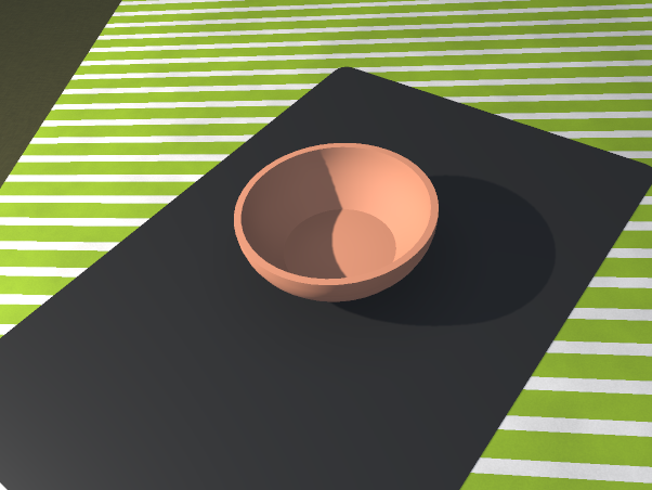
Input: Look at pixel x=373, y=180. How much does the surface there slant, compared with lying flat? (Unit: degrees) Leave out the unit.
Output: 58
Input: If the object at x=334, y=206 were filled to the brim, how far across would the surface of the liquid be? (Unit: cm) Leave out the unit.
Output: 10
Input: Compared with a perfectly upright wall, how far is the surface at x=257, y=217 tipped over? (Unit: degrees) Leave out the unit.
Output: 26
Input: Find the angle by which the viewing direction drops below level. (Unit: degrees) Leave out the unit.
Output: 46
